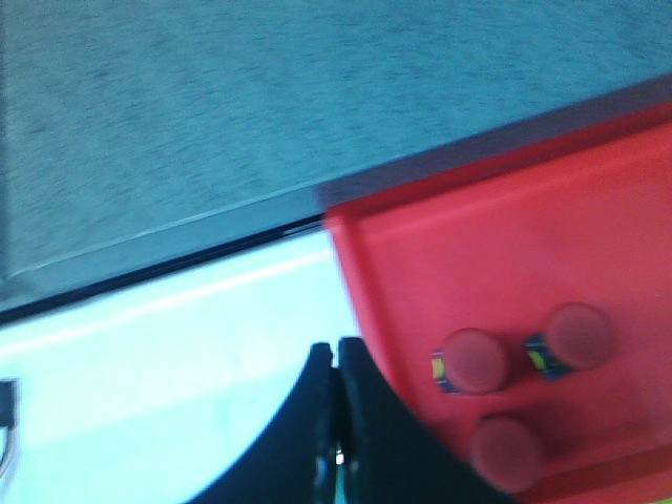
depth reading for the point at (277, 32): 38.4 cm
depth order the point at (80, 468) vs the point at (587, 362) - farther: the point at (80, 468)
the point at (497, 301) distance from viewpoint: 38.1 cm
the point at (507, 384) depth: 36.1 cm
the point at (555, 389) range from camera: 35.5 cm
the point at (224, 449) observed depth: 38.2 cm
